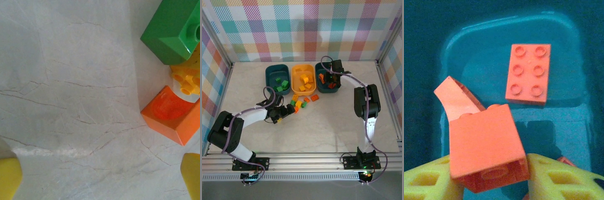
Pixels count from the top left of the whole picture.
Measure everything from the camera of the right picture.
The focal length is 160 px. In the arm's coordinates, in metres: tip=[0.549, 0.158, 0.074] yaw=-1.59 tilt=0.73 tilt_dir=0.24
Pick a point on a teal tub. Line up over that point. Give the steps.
Teal tub: at (407, 104)
Spot straight below the gripper: (495, 162)
Offset right in the picture ≈ -0.076 m
Offset up in the picture ≈ 0.042 m
Picture right, in the arm's axes = (cos(yaw), sin(yaw)) = (cos(-1.59), sin(-1.59)) = (-0.019, -1.000)
Picture up, in the arm's axes = (-sin(yaw), cos(yaw)) = (1.000, -0.019)
Move = offset right × picture right + offset up × picture up = -0.076 × (-0.019, -1.000) + 0.042 × (1.000, -0.019) = (0.043, 0.075) m
New position = tip + move = (0.549, 0.158) + (0.043, 0.075) = (0.592, 0.233) m
Length of the move = √(0.043² + 0.075²) = 0.086 m
Already lined up (within 0.02 m)? 0.086 ≥ 0.02, so no
